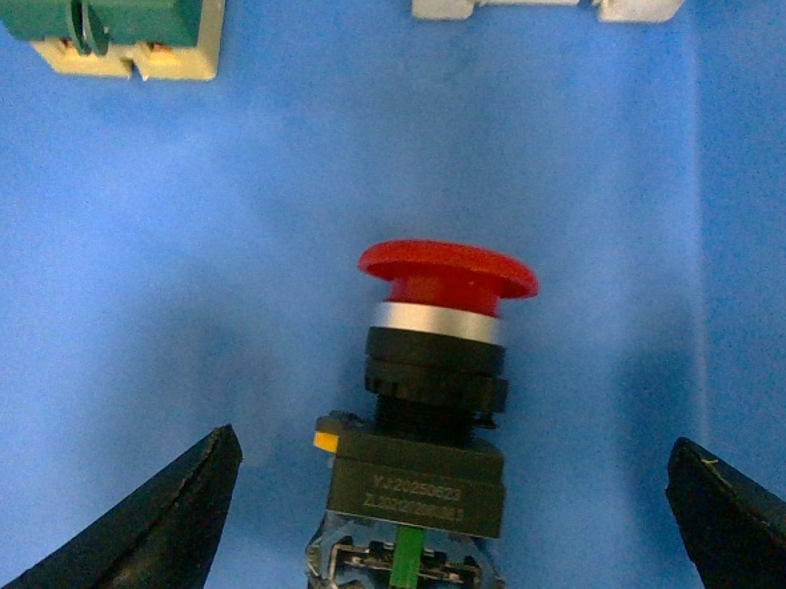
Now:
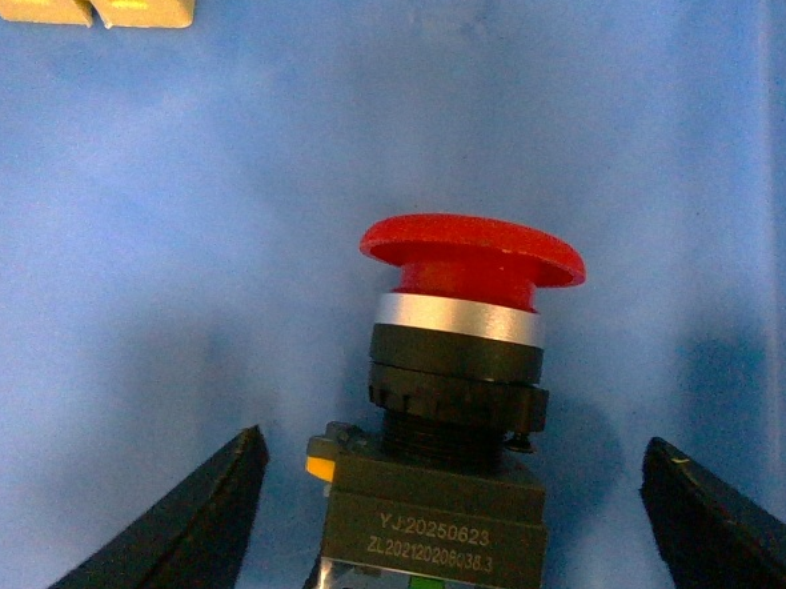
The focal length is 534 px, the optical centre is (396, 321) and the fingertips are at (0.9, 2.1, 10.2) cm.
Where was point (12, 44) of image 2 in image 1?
[60, 93]
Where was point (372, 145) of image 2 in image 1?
[367, 178]
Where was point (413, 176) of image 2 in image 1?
[401, 204]
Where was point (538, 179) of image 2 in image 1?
[508, 208]
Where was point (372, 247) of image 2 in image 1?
[367, 266]
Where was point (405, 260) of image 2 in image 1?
[394, 276]
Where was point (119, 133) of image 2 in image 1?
[144, 165]
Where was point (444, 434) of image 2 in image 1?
[425, 414]
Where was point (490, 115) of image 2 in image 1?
[470, 153]
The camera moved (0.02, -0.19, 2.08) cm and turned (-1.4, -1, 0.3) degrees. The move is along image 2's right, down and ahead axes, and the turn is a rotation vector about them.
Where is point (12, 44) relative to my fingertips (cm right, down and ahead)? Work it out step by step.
In image 1: (60, 93)
Lens distortion: small
With the camera's turn undone = (60, 93) rotated by (1.4, 1, -0.3) degrees = (68, 82)
Parallax in x = 68 - 12 = 56 px
Pixels from centre = 68 - 396 = -328 px
Depth = (focal length · move right - pixels from centre · move ahead) / parallax = (534 · 0.02 - (-328) · 2.08) / 56 = (10.68 - (-682.24)) / 56 = 692.92 / 56 = 12.4 cm
Right of the camera = (x - centre x) · depth / focal length = (12 - 396) · 12.4 / 534 = -8.9 cm
Down from the camera = (y - centre y) · depth / focal length = (44 - 321) · 12.4 / 534 = -6.4 cm
From the fingertips = (right, down, depth) - fingertips = (-8.9, -6.4, 12.4) - (0.9, 2.1, 10.2) = (-9.8, -8.5, 2.2) cm
Between the fingers? no
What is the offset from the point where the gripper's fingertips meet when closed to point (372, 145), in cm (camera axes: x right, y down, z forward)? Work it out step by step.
In image 1: (367, 178)
Lens distortion: small
With the camera's turn undone = (367, 178) rotated by (1.4, 1, -0.3) degrees = (375, 164)
Parallax in y = 164 - 145 = 19 px
Pixels from centre = 164 - 321 = -157 px
Depth = (focal length · move down - pixels from centre · move ahead) / parallax = (534 · (-0.19) - (-157) · 2.08) / 19 = (-101.46 - (-326.56)) / 19 = 225.1 / 19 = 11.8 cm
Right of the camera = (x - centre x) · depth / focal length = (372 - 396) · 11.8 / 534 = -0.5 cm
Down from the camera = (y - centre y) · depth / focal length = (145 - 321) · 11.8 / 534 = -3.9 cm
From the fingertips = (right, down, depth) - fingertips = (-0.5, -3.9, 11.8) - (0.9, 2.1, 10.2) = (-1.4, -6.0, 1.6) cm
Between the fingers? no
